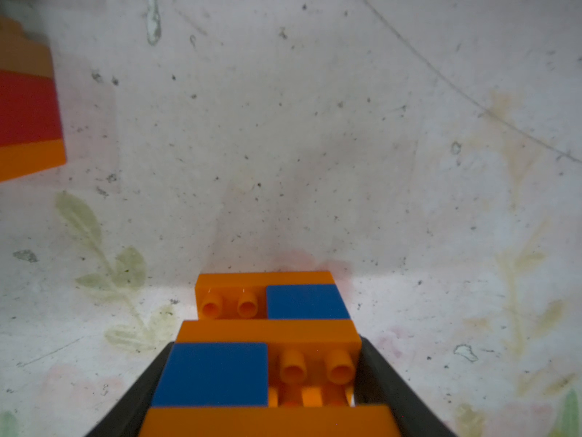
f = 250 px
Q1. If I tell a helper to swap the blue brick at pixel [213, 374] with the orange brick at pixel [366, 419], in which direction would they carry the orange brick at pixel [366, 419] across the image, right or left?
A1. Left.

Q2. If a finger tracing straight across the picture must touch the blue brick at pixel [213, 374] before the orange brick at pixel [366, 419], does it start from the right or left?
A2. Left.

